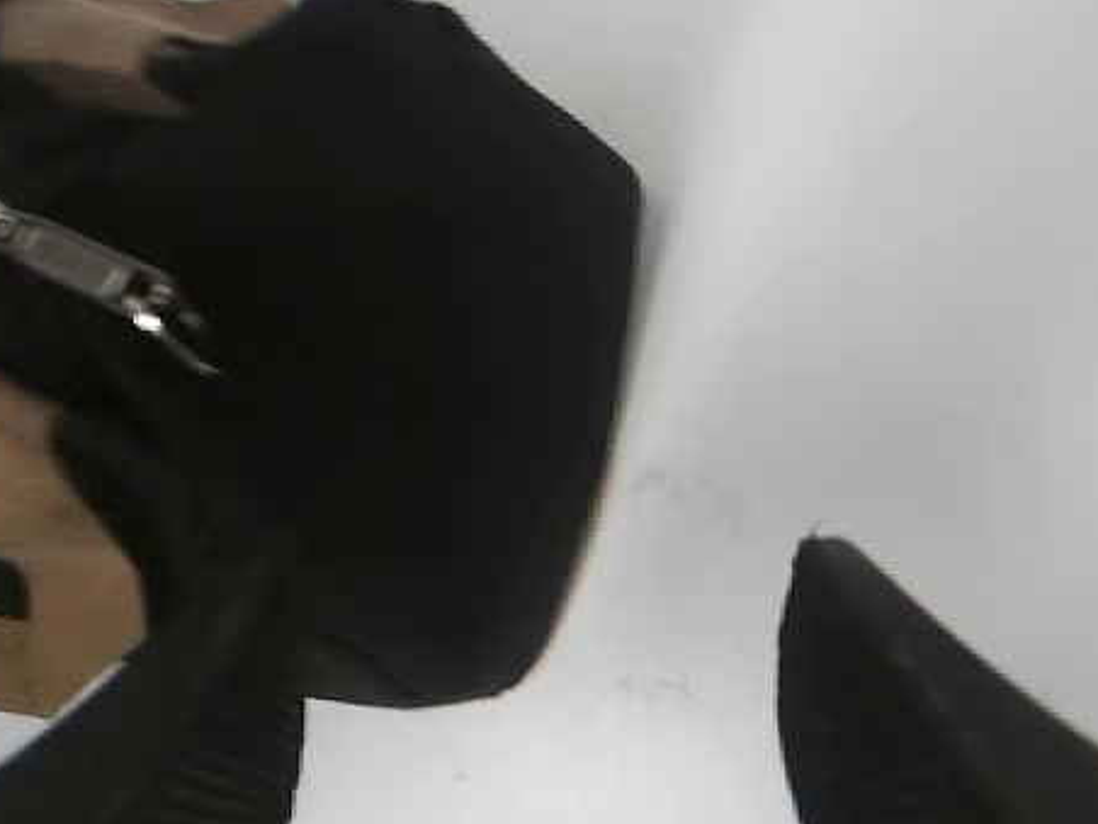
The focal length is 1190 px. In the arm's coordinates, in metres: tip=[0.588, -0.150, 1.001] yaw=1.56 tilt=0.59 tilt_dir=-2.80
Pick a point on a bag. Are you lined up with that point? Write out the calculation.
Bag: at (428, 370)
Going straight down, the gripper lands at: (707, 580)
Gap right in the image: about -0.049 m
Gap up in the image: about 0.046 m
Image right, in the arm's axes = (cos(yaw), sin(yaw)) = (cos(1.56), sin(1.56)) = (0.011, 1.000)
Image up, in the arm's axes = (-sin(yaw), cos(yaw)) = (-1.000, 0.011)
Move = gap right * image right + gap up * image up = -0.049 * (0.011, 1.000) + 0.046 * (-1.000, 0.011) = (-0.047, -0.048) m
Target = tip + move = (0.588, -0.150) + (-0.047, -0.048) = (0.541, -0.198) m
Distance to move = sqrt((-0.047)^2 + (-0.048)^2) = 0.067 m
Lined up (within 0.02 m)? 0.067 >= 0.02, so no
